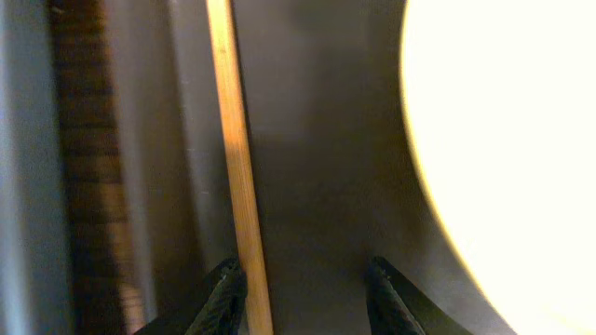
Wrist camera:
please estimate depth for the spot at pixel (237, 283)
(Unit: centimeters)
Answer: 8.9
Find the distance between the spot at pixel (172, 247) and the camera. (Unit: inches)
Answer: 3.7
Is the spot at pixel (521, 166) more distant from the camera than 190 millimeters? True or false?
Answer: False.
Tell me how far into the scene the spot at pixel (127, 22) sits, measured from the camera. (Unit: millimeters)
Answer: 103
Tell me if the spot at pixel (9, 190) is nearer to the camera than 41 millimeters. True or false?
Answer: False.
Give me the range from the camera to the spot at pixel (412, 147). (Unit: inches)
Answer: 3.8
